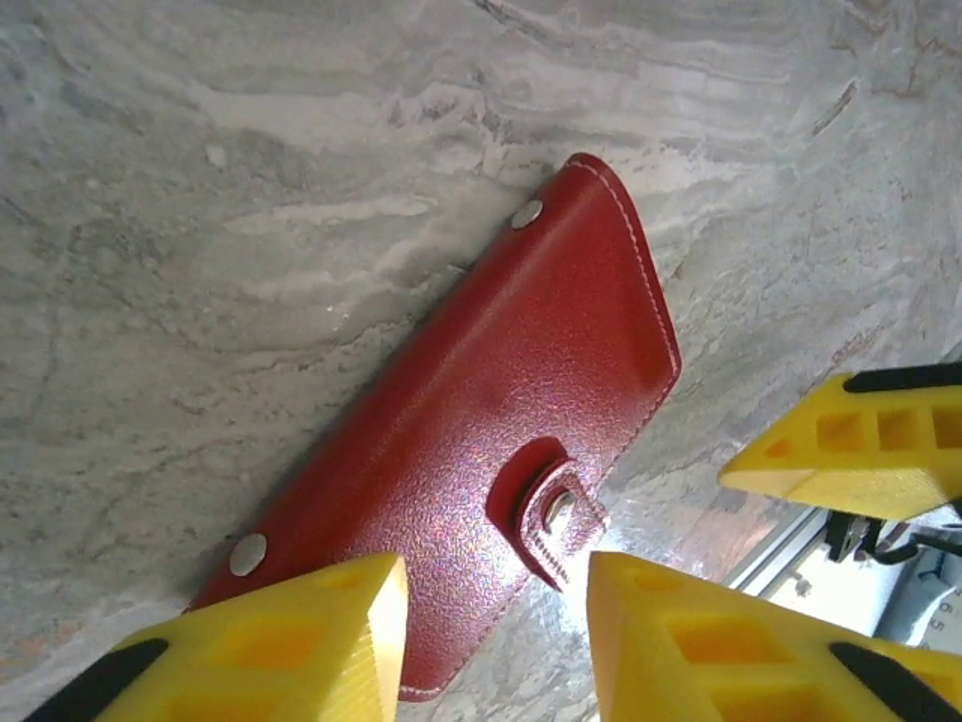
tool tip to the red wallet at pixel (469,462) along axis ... 0.9 inches
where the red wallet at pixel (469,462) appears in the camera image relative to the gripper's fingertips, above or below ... above
